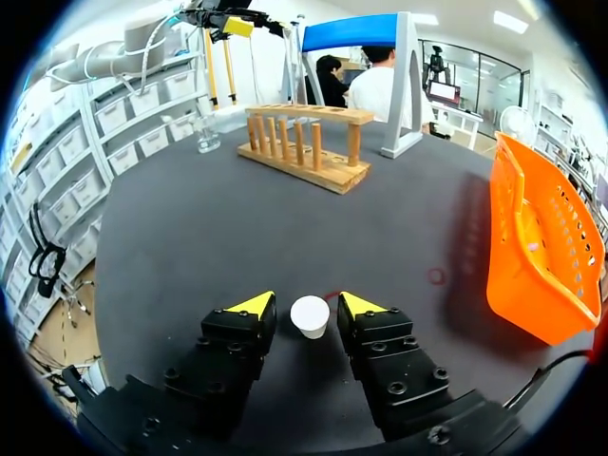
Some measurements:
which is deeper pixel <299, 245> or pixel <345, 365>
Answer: Pixel <299, 245>
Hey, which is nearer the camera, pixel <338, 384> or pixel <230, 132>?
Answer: Pixel <338, 384>
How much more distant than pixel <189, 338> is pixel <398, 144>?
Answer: 19.4 centimeters
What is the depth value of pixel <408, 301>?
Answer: 12.3 centimeters
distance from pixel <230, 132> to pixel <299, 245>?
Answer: 49.8 centimeters
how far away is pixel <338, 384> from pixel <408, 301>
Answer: 7.4 centimeters
